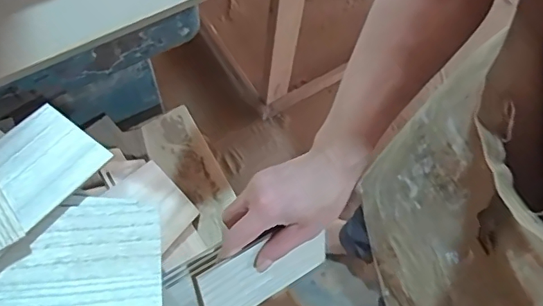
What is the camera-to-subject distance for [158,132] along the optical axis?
0.72 metres

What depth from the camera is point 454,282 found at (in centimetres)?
72.8

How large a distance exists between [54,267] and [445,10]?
40.3 cm

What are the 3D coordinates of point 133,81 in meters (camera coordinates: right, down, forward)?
(-0.197, -0.103, 0.699)

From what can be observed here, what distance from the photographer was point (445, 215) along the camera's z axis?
719 millimetres

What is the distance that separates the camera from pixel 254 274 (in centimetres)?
53.3

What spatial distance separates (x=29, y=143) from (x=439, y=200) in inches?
21.14

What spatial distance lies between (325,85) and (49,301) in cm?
115.4

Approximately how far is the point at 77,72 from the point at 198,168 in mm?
224

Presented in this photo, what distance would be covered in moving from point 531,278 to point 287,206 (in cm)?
27.9

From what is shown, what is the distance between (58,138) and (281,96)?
0.98 metres

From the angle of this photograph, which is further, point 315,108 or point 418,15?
point 315,108

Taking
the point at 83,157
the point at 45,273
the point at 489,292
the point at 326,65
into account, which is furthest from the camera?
the point at 326,65

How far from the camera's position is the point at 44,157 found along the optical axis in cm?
47.1

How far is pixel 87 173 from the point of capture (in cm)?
46.4

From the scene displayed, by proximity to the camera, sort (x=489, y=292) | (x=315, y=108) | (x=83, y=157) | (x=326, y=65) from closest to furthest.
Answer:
(x=83, y=157) < (x=489, y=292) < (x=315, y=108) < (x=326, y=65)

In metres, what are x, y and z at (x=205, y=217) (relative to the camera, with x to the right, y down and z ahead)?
(-0.091, 0.088, 0.678)

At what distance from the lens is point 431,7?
42.8cm

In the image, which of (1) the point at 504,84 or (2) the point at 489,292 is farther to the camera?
(2) the point at 489,292

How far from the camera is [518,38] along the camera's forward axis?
0.29 meters

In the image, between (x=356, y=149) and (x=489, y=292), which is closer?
(x=356, y=149)

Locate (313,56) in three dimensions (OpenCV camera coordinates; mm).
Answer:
(134, -315, 1628)

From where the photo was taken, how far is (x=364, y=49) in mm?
449
